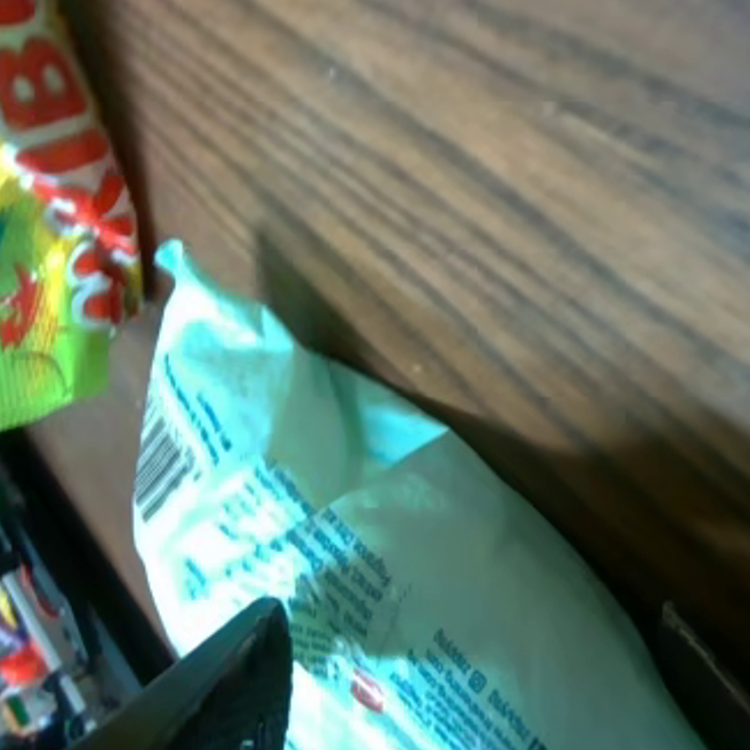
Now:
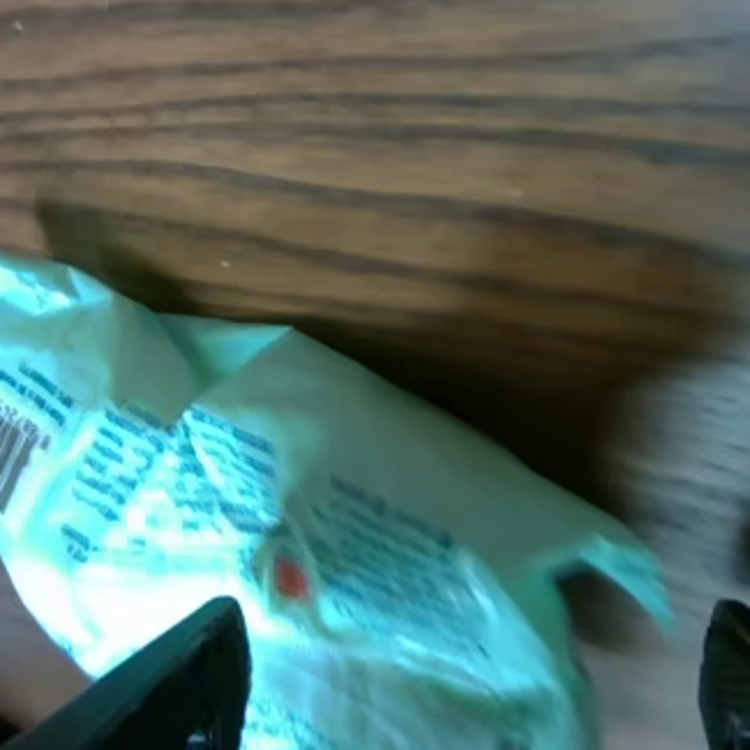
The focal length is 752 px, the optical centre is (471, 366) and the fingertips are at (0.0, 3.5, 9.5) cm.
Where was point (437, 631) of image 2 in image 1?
out of view
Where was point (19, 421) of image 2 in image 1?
[182, 445]
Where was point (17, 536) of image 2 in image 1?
[153, 551]
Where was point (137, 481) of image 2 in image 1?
[261, 544]
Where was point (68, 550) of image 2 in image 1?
[186, 583]
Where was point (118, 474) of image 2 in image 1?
[248, 530]
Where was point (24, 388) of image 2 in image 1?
[194, 416]
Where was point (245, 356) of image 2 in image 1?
[397, 451]
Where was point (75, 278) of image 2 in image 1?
[266, 320]
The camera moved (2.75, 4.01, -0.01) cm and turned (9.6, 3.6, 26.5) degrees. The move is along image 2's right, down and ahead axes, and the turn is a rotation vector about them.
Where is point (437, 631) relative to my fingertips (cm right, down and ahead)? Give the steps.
Match in image 1: out of view, so can't triangulate
Depth by eye ~ 9.4 cm
Right of the camera = (x - centre x) * depth / focal length = (437 - 471) * 9.4 / 752 = -0.4 cm
Down from the camera = (y - centre y) * depth / focal length = (631 - 366) * 9.4 / 752 = 3.3 cm
From the fingertips = (right, down, depth) - fingertips = (-0.4, 3.3, 9.4) - (0.0, 3.5, 9.5) = (-0.4, -0.2, -0.1) cm
Between the fingers? yes
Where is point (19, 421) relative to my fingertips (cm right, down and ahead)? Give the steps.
Match in image 1: (182, 445)
Lens distortion: small
With the camera's turn undone = (182, 445) rotated by (-9.6, -3.6, -26.5) degrees = (214, 718)
Shift in y = 718 - 421 = 297 px
Pixels from centre = 718 - 366 = 352 px
Depth = (focal length * move down - pixels from centre * move ahead) / shift = (752 * 4.01 - 352 * (-0.01)) / 297 = (3015.52 - (-3.52)) / 297 = 3019.04 / 297 = 10.2 cm
Right of the camera = (x - centre x) * depth / focal length = (19 - 471) * 10.2 / 752 = -6.1 cm
Down from the camera = (y - centre y) * depth / focal length = (421 - 366) * 10.2 / 752 = 0.7 cm
From the fingertips = (right, down, depth) - fingertips = (-6.1, 0.7, 10.2) - (0.0, 3.5, 9.5) = (-6.1, -2.8, 0.7) cm
Between the fingers? no
